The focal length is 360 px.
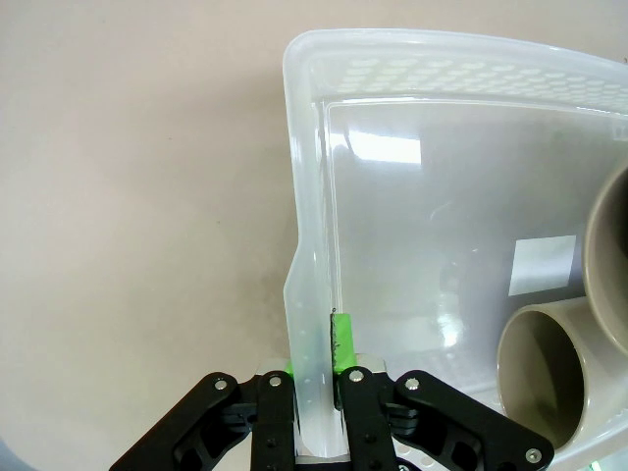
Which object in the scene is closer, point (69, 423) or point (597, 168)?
point (597, 168)

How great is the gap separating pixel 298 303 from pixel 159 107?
136mm

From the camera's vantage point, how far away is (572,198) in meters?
0.178

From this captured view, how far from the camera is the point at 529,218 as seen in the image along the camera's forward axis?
0.182m

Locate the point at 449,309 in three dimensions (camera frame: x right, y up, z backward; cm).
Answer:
(8.1, -4.1, -19.9)

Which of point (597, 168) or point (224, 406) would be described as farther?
point (597, 168)

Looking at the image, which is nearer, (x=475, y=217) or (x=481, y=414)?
(x=481, y=414)

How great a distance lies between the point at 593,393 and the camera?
11.0 cm

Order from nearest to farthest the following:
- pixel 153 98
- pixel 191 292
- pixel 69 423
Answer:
pixel 153 98 < pixel 191 292 < pixel 69 423

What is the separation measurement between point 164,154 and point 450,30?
0.168 metres

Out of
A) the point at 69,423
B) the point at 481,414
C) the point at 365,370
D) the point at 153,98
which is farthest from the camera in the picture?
the point at 69,423

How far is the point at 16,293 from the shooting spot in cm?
21.4

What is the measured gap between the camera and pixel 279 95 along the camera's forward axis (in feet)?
0.557

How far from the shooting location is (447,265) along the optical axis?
0.628 feet

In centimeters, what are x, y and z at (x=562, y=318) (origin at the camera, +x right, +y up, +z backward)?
(11.4, -3.6, -13.2)

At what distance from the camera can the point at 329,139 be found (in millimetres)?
170

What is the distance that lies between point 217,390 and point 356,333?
11.8 cm

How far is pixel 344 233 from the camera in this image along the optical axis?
0.186 metres

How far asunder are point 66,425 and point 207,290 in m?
0.245

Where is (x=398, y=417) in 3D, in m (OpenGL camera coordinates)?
(0.026, -0.053, -0.096)

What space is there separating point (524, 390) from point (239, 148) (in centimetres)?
21.3

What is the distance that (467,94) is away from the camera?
15.9 cm

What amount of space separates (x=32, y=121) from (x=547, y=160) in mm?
323
